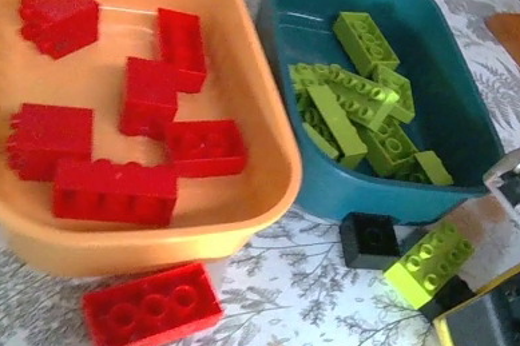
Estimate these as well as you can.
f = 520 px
**Question:** How wide is the flat red plastic brick, so I know how far to open the claw, in inches? Just the number.
**Answer:** 1.4

**Question:** depth of the flat red plastic brick
(Unit: inches) Just the number.
**Answer:** 10.3

**Question:** Judging from the image, how far is the flat red plastic brick near (153,311) from the dark teal plastic tub near (276,18), in inches? Just the number.
**Answer:** 8.4

